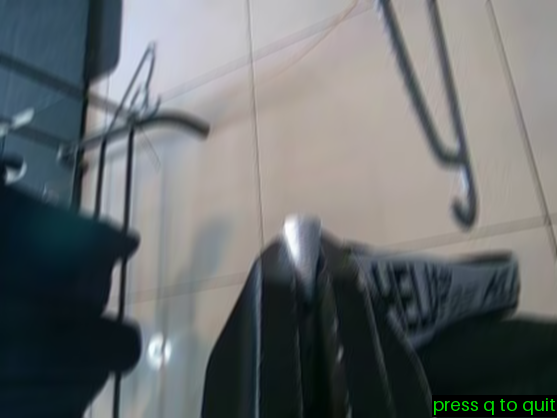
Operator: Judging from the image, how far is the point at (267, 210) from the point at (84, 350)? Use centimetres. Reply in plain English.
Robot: roughly 45.5 cm
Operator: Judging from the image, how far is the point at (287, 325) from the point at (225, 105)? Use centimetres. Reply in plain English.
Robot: Around 124.1 cm.
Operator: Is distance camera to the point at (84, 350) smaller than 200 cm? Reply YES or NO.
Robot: YES
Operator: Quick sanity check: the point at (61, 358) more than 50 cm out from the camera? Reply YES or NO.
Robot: YES
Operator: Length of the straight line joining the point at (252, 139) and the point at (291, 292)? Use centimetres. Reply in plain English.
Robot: Somewhere around 113.6 cm.
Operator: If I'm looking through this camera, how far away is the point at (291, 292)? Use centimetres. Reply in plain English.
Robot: That's 8.5 cm.
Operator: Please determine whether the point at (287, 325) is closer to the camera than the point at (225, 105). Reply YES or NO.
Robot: YES
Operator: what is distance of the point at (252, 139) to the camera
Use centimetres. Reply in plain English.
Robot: It's roughly 120.6 cm from the lens.
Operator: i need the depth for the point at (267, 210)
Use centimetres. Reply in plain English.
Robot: Roughly 113.7 cm.
